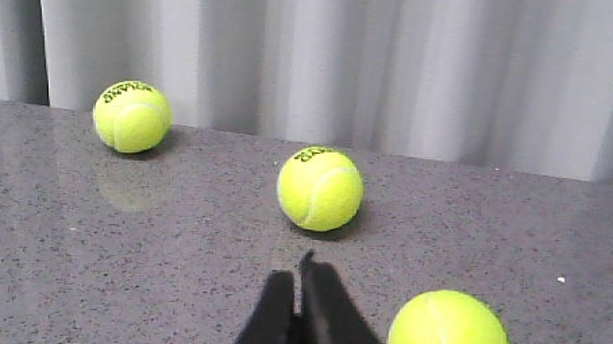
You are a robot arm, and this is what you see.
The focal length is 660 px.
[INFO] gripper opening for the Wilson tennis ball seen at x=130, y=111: 6.8 centimeters.
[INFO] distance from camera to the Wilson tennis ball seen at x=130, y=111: 58.9 centimeters.
